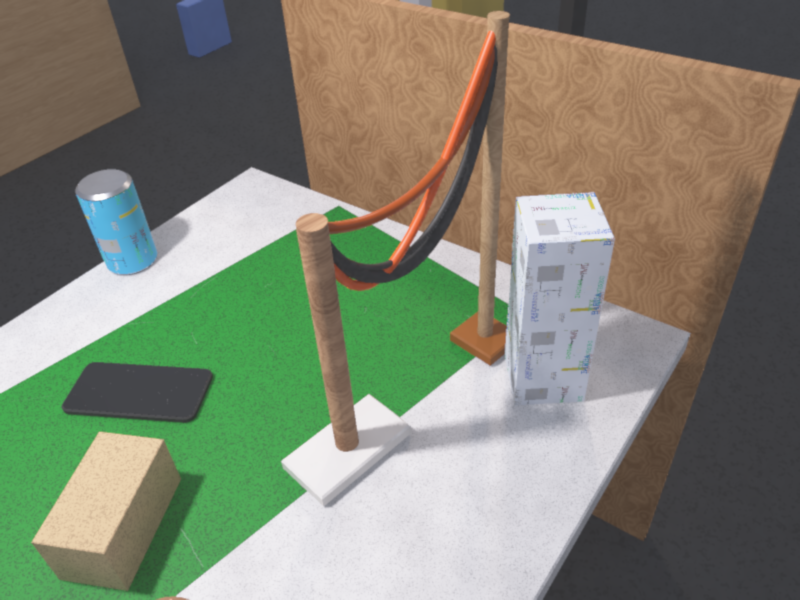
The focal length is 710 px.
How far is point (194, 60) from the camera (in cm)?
301.3
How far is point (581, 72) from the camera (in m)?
0.829
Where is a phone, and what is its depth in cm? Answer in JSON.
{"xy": [138, 392], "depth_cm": 74.9}
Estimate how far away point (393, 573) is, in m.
0.593
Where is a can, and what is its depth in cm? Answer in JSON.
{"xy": [117, 221], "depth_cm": 85.8}
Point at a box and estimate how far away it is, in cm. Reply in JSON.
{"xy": [555, 295], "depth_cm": 62.3}
